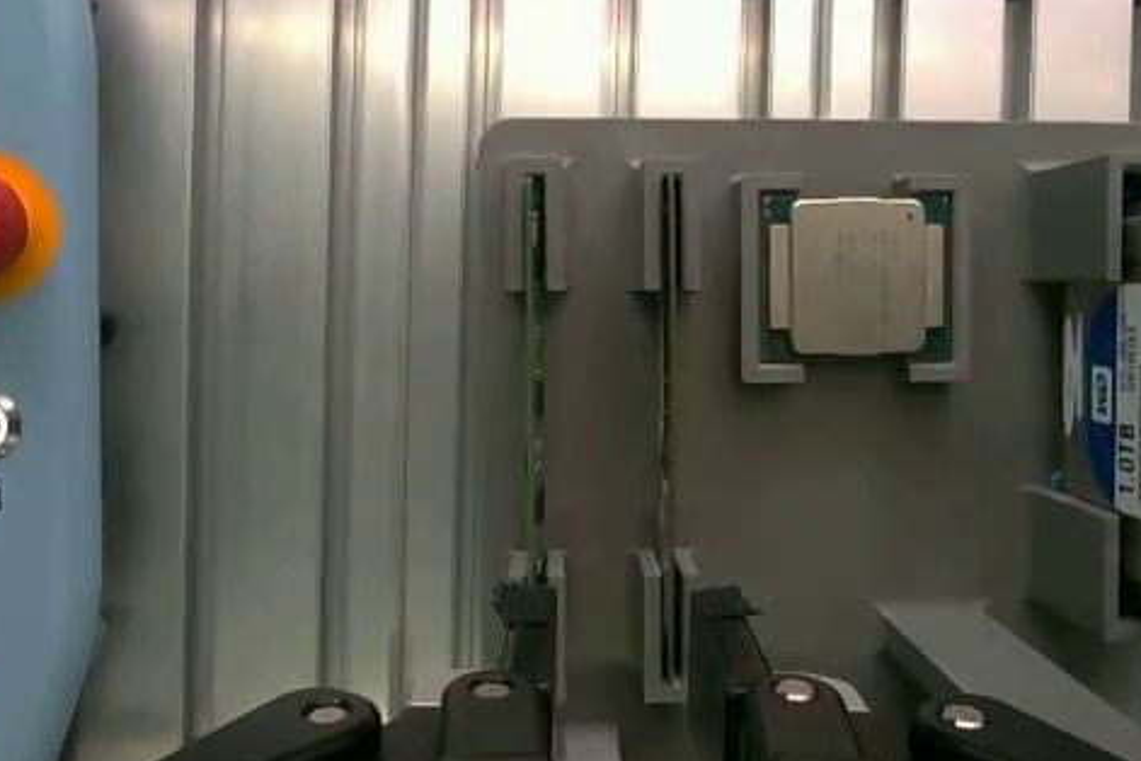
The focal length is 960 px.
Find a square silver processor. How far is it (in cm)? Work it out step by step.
Pixel: (858, 262)
Edge pixels: (858, 199), (858, 355)
Size in pixels = 355 - 199 = 156 px
Actual size: about 4.3 cm
Distance from the camera = focal length * actual size / size in pixels = 960 * 4.3 / 156 = 26.5 cm
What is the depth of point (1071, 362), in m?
0.27
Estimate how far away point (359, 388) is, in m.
0.28
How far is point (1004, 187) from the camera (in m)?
0.28
